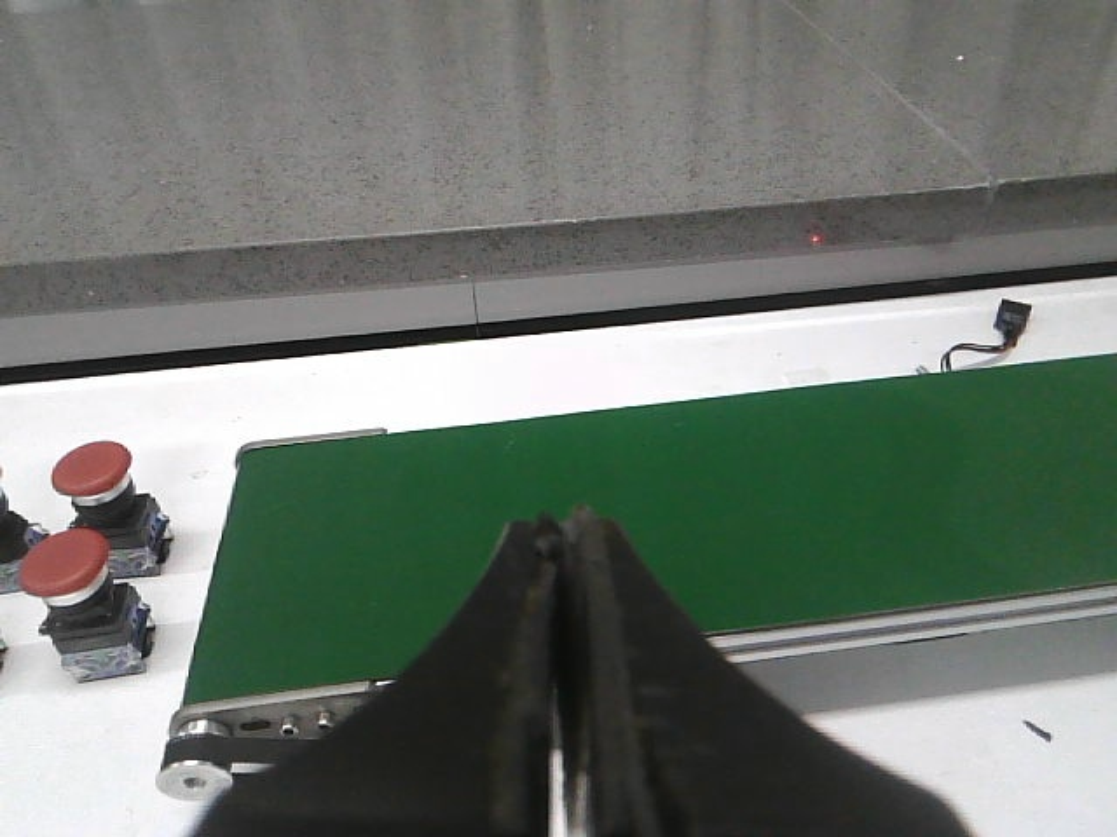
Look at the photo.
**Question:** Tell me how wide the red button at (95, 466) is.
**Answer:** 37 mm

